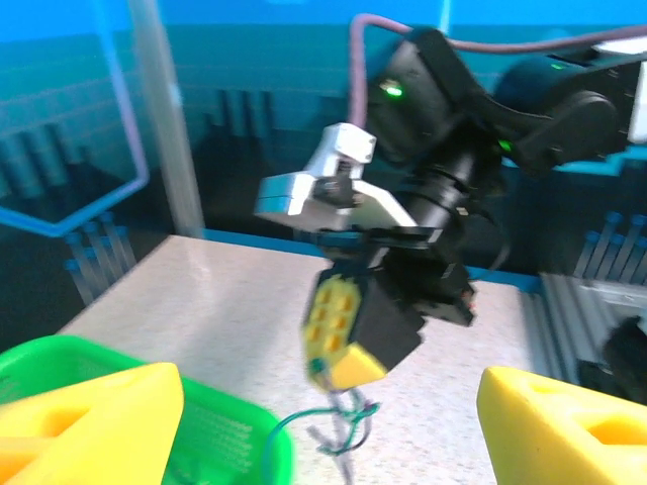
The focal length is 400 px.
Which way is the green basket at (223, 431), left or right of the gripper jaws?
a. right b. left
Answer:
b.
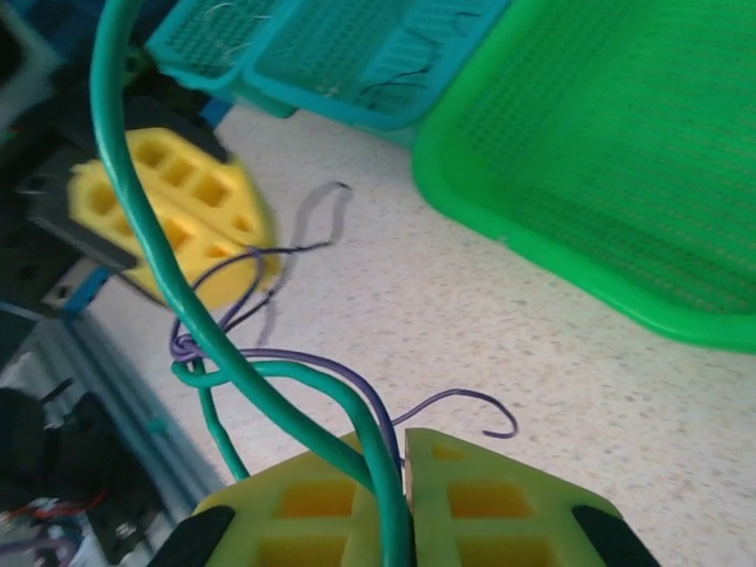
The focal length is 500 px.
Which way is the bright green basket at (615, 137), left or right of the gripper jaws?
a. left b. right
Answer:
b.
